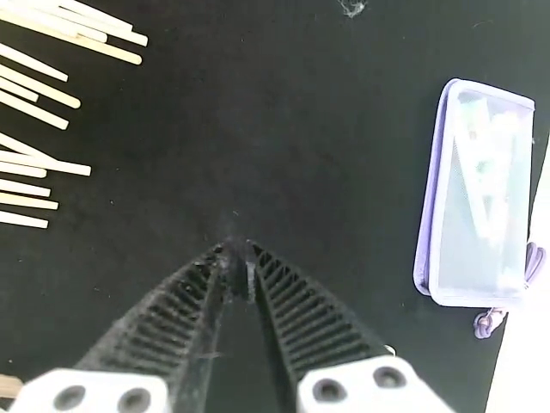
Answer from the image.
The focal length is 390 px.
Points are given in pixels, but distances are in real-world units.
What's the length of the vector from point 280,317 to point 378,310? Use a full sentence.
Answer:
Measured in 3D, the distance from point 280,317 to point 378,310 is 10.5 inches.
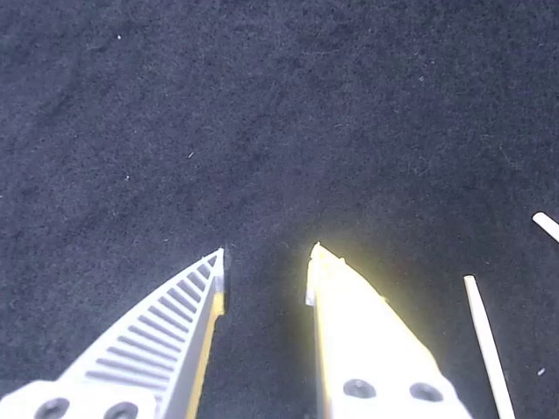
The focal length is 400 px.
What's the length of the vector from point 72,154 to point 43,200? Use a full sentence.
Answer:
Measured in 3D, the distance from point 72,154 to point 43,200 is 0.8 inches.
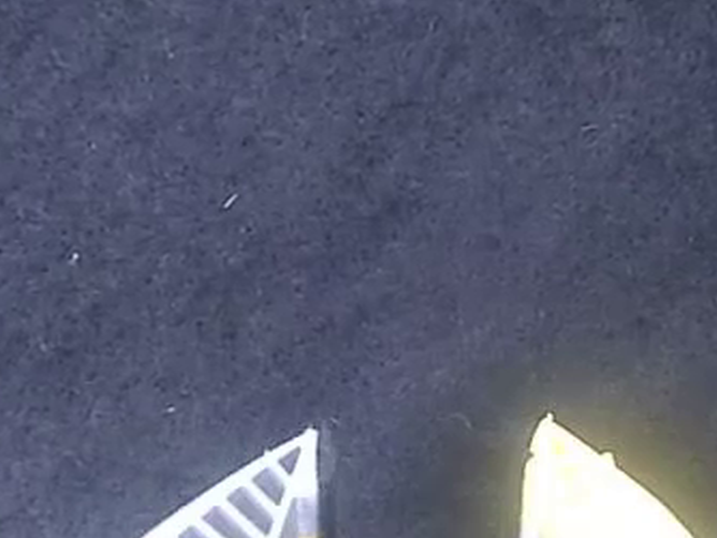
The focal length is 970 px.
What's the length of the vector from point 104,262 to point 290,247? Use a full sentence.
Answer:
Measured in 3D, the distance from point 104,262 to point 290,247 is 1.2 inches.
